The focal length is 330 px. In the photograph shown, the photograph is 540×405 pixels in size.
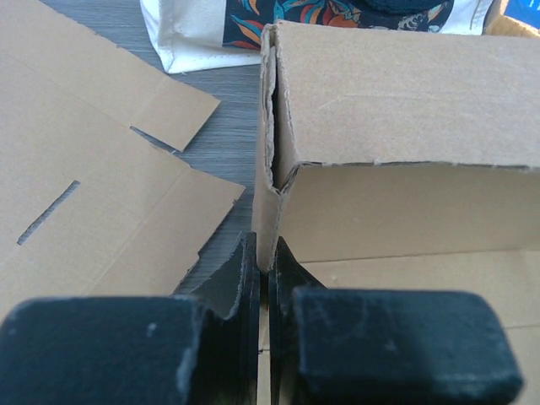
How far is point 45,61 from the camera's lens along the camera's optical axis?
0.963ft

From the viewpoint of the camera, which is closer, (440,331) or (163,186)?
(440,331)

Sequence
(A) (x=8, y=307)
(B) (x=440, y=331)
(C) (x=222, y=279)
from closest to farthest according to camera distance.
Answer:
(B) (x=440, y=331) → (C) (x=222, y=279) → (A) (x=8, y=307)

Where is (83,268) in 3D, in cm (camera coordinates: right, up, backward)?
(-13.3, -4.6, -23.3)

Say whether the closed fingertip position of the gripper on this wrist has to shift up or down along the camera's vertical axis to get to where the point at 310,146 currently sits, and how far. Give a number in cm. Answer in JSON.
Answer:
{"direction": "up", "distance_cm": 3.4}

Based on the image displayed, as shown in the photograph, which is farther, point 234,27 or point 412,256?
point 234,27

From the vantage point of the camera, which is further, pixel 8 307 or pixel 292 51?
pixel 8 307

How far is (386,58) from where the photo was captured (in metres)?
0.109

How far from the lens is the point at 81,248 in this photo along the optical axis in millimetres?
238

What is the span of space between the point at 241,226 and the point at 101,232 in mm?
104

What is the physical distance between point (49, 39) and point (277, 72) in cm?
30.7

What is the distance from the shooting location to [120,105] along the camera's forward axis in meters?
0.284

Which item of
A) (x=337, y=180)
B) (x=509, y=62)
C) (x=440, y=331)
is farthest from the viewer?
(x=337, y=180)

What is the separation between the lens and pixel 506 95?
108 millimetres

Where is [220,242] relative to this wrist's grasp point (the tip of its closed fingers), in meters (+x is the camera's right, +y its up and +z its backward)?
(-0.035, -0.011, -0.101)

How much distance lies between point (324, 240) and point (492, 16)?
32.3 cm

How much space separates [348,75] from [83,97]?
265mm

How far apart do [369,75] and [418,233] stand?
15.1cm

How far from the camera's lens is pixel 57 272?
0.754 ft

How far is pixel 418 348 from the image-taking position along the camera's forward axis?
1.22 inches

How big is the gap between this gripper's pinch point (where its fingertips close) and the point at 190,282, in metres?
0.110

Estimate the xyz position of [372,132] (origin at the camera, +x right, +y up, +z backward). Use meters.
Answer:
(0.029, 0.020, -0.094)

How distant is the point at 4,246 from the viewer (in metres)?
0.233

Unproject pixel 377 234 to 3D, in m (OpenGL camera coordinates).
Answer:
(0.071, -0.020, -0.220)

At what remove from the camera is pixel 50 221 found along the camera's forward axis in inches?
9.57

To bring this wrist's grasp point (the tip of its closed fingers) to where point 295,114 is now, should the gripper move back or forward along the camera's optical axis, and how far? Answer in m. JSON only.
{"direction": "back", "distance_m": 0.057}

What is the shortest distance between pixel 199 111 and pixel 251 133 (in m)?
0.048
